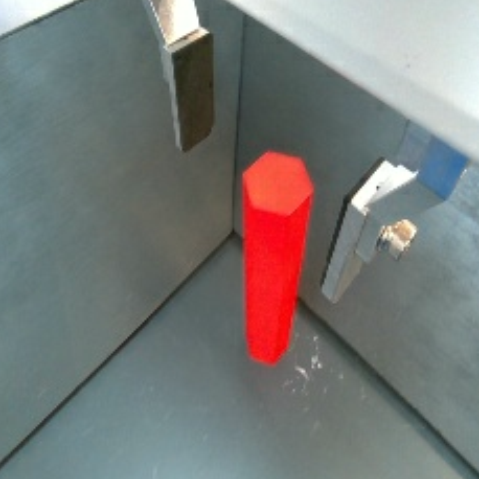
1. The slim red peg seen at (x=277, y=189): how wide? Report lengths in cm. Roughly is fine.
4 cm
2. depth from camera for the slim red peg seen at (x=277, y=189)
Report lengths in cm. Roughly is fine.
19 cm
